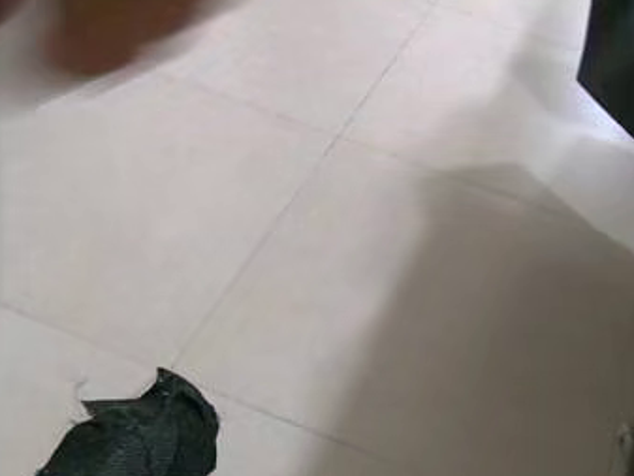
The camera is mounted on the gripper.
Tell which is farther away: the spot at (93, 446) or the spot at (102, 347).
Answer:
The spot at (102, 347)
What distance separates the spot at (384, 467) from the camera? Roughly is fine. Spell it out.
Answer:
Eighty-six centimetres
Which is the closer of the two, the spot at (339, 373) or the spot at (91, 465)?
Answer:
The spot at (91, 465)
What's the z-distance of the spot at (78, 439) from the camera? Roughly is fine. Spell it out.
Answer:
Eight centimetres
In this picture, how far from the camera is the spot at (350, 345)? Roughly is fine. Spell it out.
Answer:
Ninety-eight centimetres
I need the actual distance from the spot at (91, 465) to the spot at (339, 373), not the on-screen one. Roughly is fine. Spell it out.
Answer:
Eighty-nine centimetres
